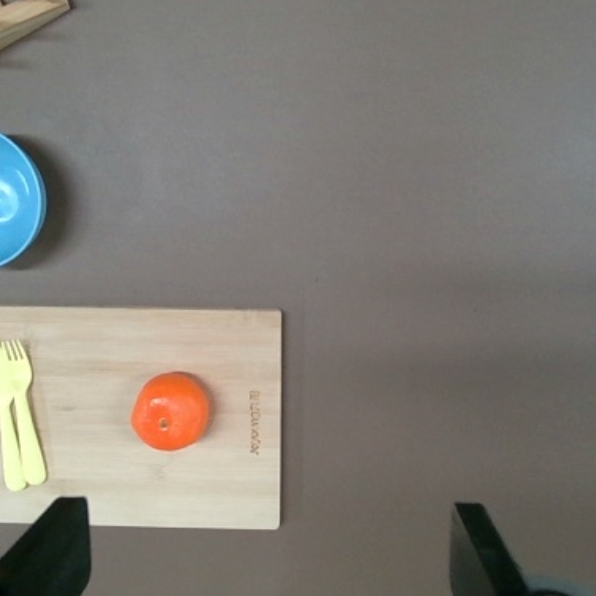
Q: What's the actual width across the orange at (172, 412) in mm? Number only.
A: 72
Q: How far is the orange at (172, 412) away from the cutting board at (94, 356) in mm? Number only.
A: 115
